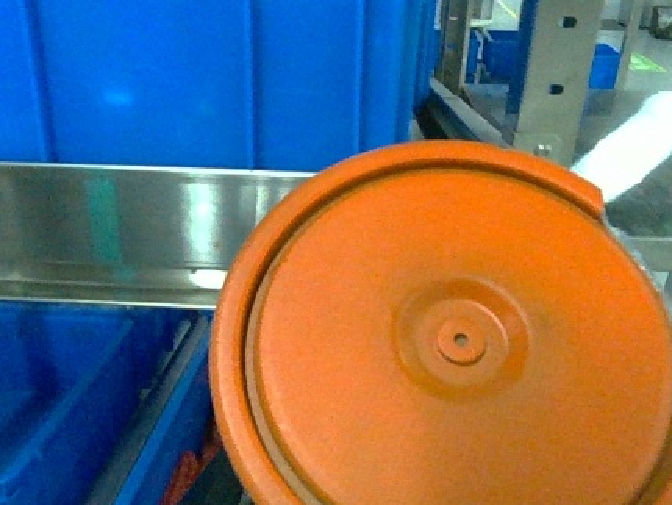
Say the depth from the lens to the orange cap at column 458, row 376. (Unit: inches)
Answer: 2.5 in
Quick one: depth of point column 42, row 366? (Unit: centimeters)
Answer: 108.4 cm
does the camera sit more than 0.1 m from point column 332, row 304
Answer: no
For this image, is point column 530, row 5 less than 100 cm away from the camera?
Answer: yes
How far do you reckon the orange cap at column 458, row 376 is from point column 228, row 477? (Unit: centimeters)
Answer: 2.7 cm
